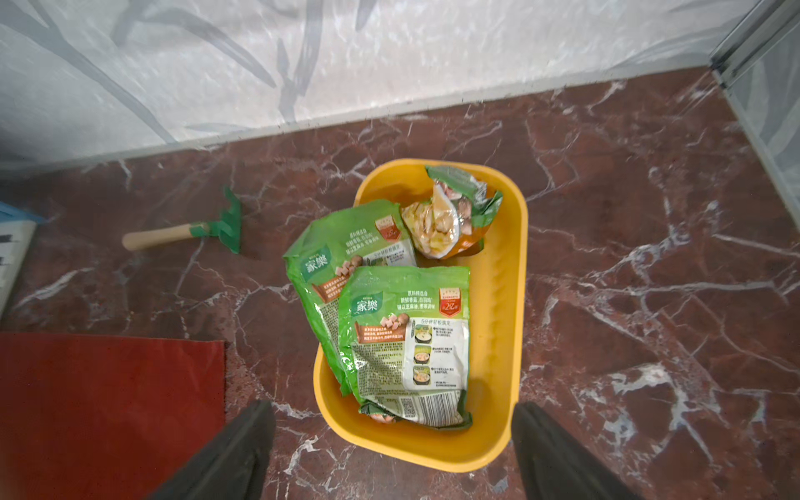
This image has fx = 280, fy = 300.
Operator: If the image were spun a whole turn in its own plane, would the wooden handle lie to the right or left of the green packet at (404,308)?
Robot: left
Operator: Approaching the wooden handle to sweep it apart from the green packet at (404,308): come at it from the right or left, in camera terms?
Robot: right
